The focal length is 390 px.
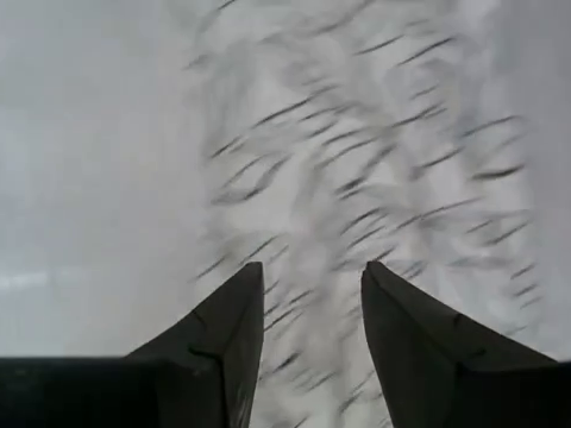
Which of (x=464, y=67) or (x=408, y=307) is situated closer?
(x=408, y=307)

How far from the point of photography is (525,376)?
45mm

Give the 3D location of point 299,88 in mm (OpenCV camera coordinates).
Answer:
(7, -69, 213)

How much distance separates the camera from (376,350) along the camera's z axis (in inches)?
3.62

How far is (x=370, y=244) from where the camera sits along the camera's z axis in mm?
209

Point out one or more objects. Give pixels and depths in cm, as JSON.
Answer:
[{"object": "cloth", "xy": [369, 167], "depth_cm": 21.1}]

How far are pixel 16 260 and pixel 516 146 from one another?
28.7cm

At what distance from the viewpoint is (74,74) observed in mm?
220

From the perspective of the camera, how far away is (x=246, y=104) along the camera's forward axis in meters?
0.214

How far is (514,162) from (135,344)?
23.1 cm

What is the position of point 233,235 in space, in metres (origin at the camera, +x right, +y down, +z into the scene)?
(-0.029, 0.012, 0.213)

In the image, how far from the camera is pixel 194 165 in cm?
21.5

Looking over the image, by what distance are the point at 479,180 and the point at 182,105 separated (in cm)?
16.9

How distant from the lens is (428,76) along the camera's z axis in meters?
0.211

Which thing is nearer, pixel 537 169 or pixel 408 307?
pixel 408 307

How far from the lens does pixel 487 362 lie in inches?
2.27

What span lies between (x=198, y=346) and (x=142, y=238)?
168mm
